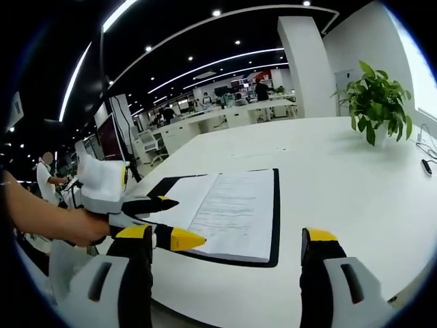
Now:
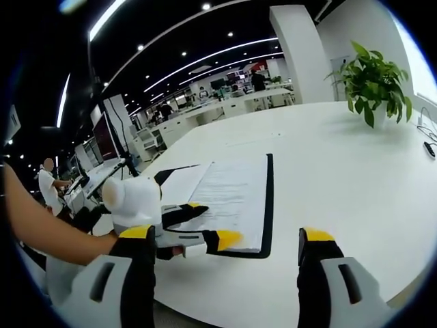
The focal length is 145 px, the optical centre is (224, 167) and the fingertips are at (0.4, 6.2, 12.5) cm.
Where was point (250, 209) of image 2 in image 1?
[259, 222]
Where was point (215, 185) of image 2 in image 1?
[224, 197]
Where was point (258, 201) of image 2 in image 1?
[266, 214]
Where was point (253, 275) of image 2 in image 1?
[261, 283]
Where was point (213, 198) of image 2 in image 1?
[223, 210]
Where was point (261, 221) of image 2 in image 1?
[269, 233]
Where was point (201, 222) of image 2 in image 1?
[212, 233]
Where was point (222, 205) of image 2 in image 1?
[232, 217]
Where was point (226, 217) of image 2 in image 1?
[236, 229]
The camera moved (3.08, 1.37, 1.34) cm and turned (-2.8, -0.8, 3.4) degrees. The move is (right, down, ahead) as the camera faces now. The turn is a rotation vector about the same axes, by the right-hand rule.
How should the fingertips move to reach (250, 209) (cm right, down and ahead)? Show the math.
In image 1: (259, 222)
Lens distortion: too large to triangulate
Estimated depth ~ 26.0 cm
Right of the camera ~ 5.0 cm
Down from the camera ~ 7.9 cm
Offset = (right, down, depth) - fingertips = (5.0, 7.9, 26.0) - (0.4, 6.2, 12.5) = (4.6, 1.7, 13.5) cm
Between the fingers? no
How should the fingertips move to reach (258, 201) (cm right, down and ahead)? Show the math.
In image 1: (266, 214)
Lens distortion: too large to triangulate
Estimated depth ~ 27.2 cm
Right of the camera ~ 6.7 cm
Down from the camera ~ 6.6 cm
Offset = (right, down, depth) - fingertips = (6.7, 6.6, 27.2) - (0.4, 6.2, 12.5) = (6.3, 0.4, 14.7) cm
Between the fingers? no
